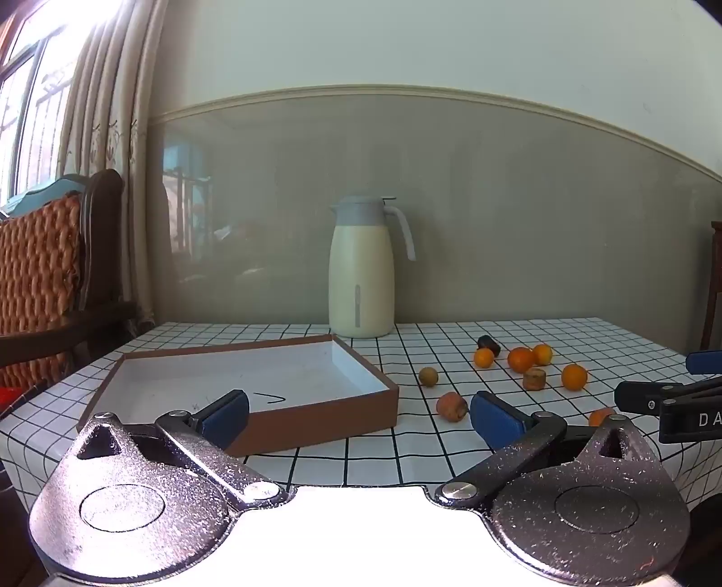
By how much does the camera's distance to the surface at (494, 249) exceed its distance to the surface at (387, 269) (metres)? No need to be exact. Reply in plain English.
I'd say 0.11 m.

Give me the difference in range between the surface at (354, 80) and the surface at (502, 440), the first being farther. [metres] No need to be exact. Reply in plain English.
It's 0.58 m farther away.

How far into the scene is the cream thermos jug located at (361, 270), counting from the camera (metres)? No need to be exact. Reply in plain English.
Roughly 0.62 m from the viewpoint.

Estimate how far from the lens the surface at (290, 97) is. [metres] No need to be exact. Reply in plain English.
About 0.68 m from the camera.

